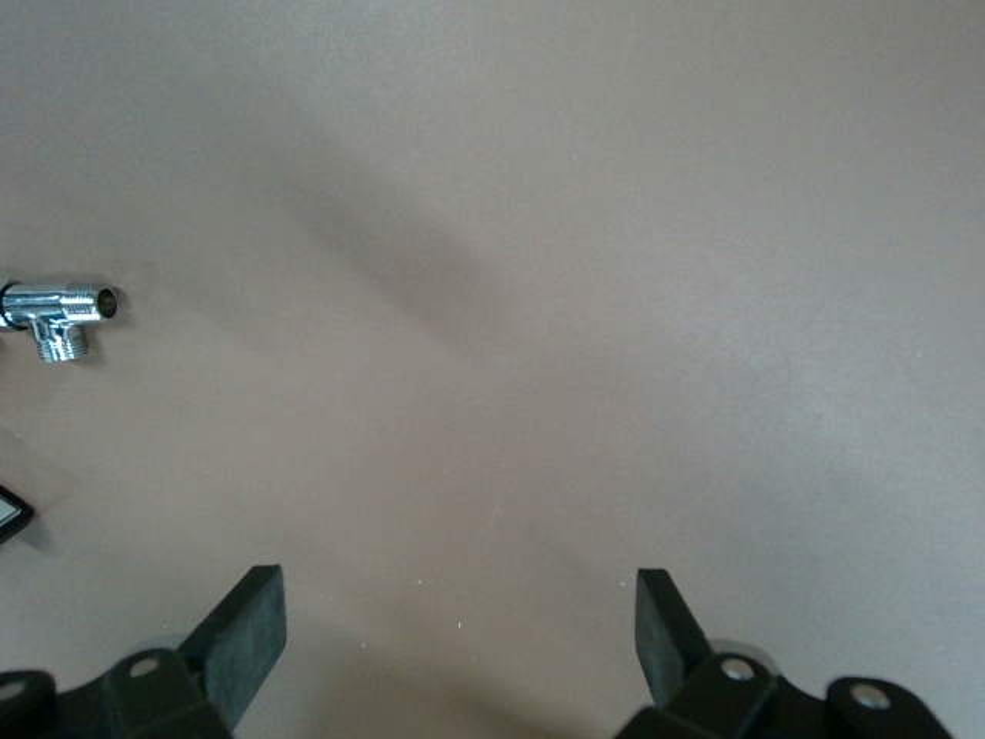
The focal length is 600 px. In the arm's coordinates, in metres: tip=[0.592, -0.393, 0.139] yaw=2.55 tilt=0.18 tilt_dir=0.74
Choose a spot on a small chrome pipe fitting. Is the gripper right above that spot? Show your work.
Small chrome pipe fitting: pixel (63, 308)
Where the gripper would land: (489, 423)
Offset right in the picture: about -0.198 m
Offset up in the picture: about 0.066 m
Picture right, in the arm's axes = (cos(yaw), sin(yaw)) = (cos(2.55), sin(2.55)) = (-0.830, 0.558)
Picture up, in the arm's axes = (-sin(yaw), cos(yaw)) = (-0.558, -0.830)
Move = offset right * picture right + offset up * picture up = -0.198 * (-0.830, 0.558) + 0.066 * (-0.558, -0.830) = (0.128, -0.165) m
Target = tip + move = (0.592, -0.393) + (0.128, -0.165) = (0.720, -0.558) m
Distance to move = sqrt(0.128^2 + (-0.165)^2) = 0.209 m
Lined up (within 0.02 m)? 0.209 >= 0.02, so no
